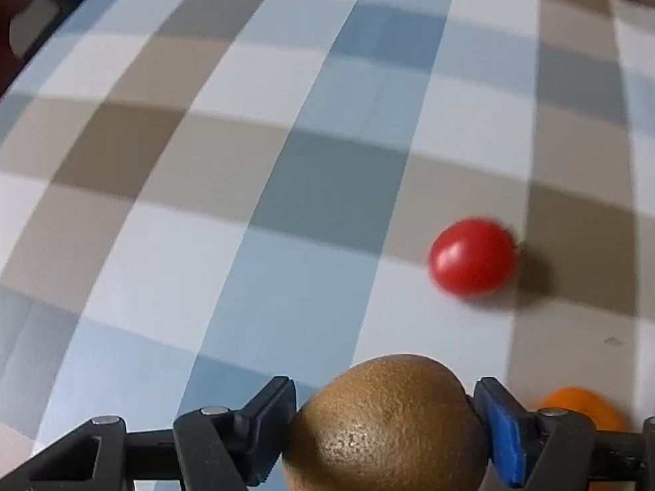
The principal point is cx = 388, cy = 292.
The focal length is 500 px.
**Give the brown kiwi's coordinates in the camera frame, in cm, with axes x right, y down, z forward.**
(-0.1, 4.1, 11.6)

